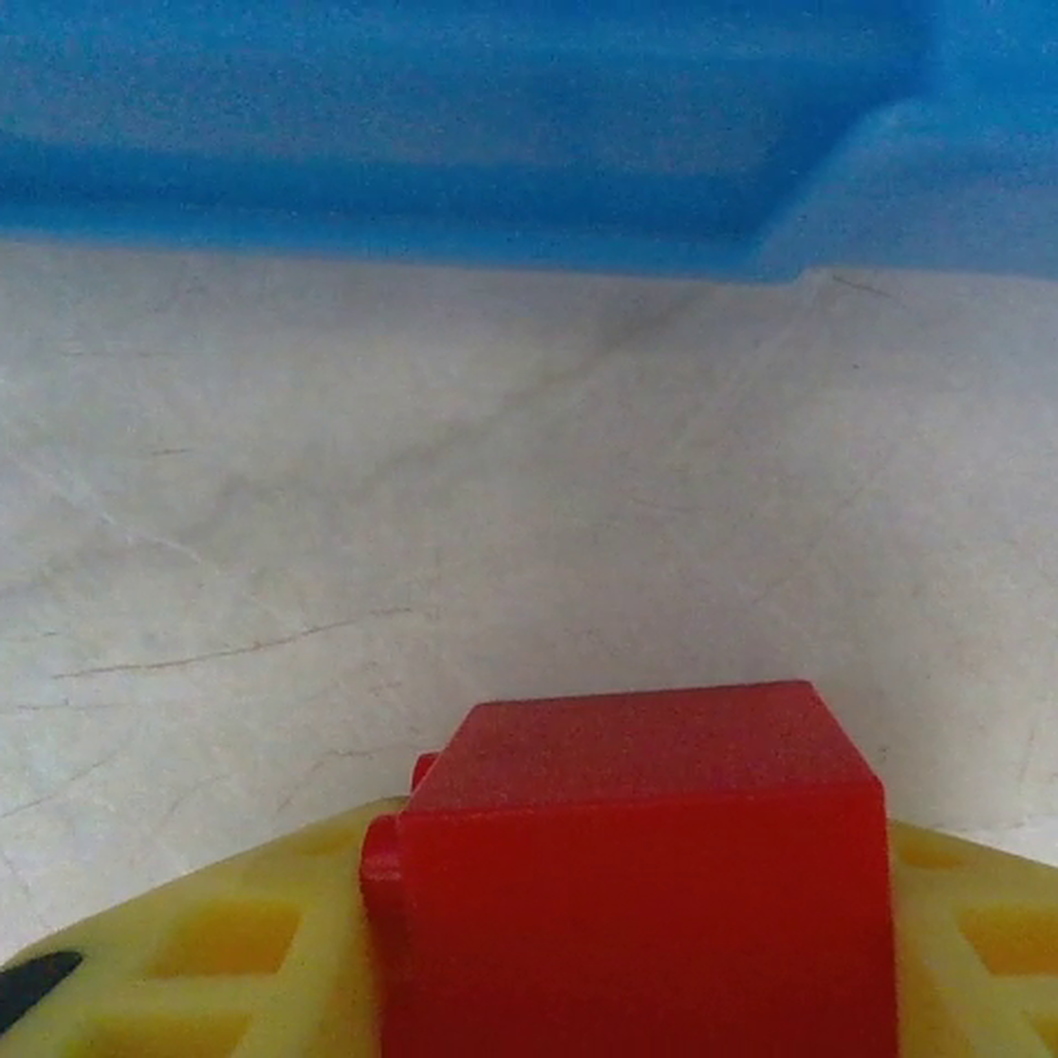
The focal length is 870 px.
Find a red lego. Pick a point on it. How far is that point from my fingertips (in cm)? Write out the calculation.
Where the fingertips would meet: pixel (634, 859), depth ≈ 9.3 cm
Red lego: pixel (618, 871), depth ≈ 6.6 cm
Ahead = object depth - fingertip depth = 6.6 - 9.3 = -2.7 cm
Right of the fingertips ≈ -0.1 cm
Down from the fingertips ≈ -0.9 cm
Straight-line distance = sqrt(ahead^2 + right^2 + down^2) = sqrt((-2.7)^2 + (-0.1)^2 + (-0.9)^2) = 2.8 cm
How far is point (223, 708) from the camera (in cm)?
9.9
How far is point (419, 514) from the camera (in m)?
0.10
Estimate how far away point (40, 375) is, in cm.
9.6
